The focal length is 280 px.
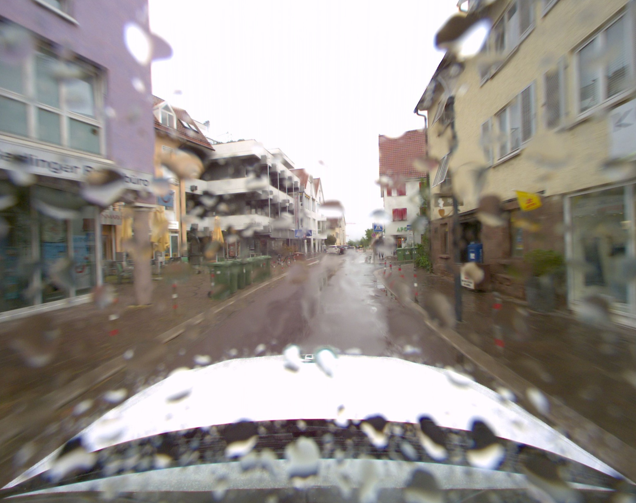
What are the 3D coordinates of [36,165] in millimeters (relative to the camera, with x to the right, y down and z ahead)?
(-5411, -1624, 5164)

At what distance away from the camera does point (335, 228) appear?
7279 cm

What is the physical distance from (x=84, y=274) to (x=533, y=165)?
477 inches

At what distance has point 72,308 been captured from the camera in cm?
686

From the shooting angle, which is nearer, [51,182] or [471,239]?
[51,182]

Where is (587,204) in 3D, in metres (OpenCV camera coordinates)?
(5.58, -0.97, 6.05)

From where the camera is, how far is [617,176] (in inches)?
190

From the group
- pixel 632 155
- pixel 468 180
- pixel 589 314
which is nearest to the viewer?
pixel 632 155

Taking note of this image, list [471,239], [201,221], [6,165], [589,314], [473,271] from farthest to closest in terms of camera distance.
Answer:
[201,221] → [471,239] → [473,271] → [589,314] → [6,165]

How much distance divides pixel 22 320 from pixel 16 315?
26cm

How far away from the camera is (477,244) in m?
9.46

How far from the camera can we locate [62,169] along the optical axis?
555 centimetres

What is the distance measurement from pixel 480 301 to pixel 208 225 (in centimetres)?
2491

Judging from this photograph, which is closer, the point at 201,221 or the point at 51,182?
the point at 51,182

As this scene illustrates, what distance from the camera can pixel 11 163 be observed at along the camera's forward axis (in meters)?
4.87

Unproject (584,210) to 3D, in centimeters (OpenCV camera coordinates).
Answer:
(552, -83, 606)

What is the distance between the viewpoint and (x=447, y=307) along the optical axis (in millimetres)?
6769

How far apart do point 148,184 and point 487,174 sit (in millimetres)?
9786

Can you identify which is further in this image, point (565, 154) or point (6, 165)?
point (565, 154)

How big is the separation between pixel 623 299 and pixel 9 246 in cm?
1282

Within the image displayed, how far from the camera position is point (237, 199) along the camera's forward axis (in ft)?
93.1

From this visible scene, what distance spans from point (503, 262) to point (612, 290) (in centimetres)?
257

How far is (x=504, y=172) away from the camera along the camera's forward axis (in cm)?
798
